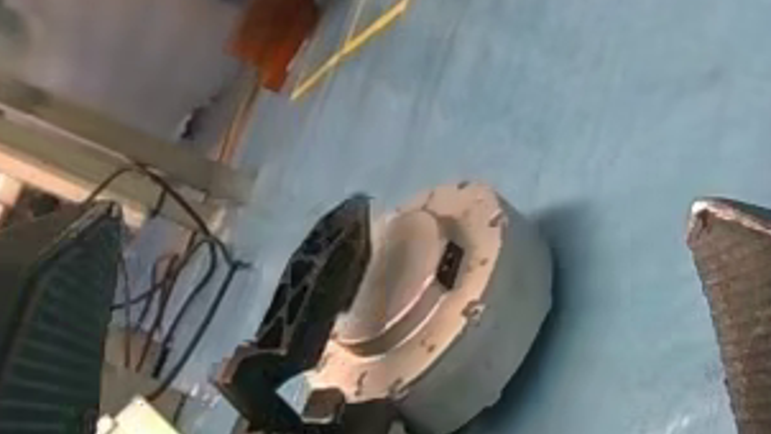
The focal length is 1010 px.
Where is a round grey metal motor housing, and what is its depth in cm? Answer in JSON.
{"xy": [453, 297], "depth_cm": 32.3}
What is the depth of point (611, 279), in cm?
30.1
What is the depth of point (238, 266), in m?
0.84
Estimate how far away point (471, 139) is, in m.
0.47
